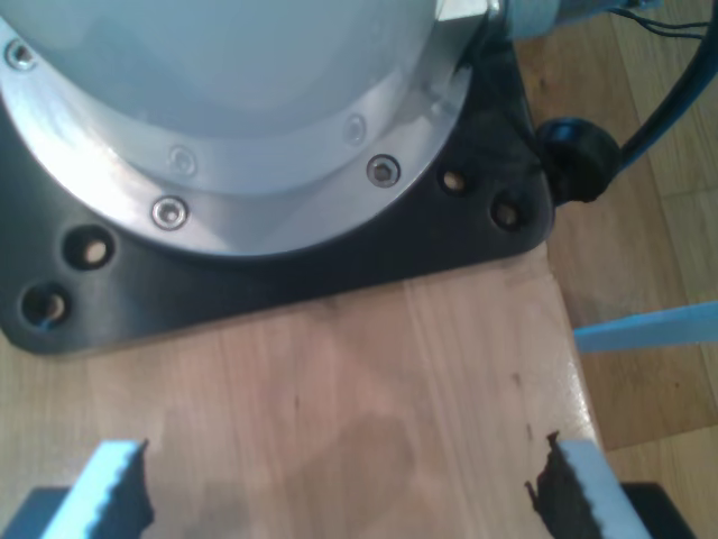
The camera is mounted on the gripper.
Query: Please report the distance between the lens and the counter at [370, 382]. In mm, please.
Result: 183 millimetres
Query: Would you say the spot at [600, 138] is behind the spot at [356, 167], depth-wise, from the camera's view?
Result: yes
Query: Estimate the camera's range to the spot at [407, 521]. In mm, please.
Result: 179 millimetres
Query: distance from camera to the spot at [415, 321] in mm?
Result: 186 millimetres
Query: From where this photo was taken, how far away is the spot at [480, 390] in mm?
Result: 186 millimetres
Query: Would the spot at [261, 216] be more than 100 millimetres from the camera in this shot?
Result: yes
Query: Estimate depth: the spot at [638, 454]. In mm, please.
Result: 965 millimetres
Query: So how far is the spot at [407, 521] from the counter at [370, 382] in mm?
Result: 37 millimetres
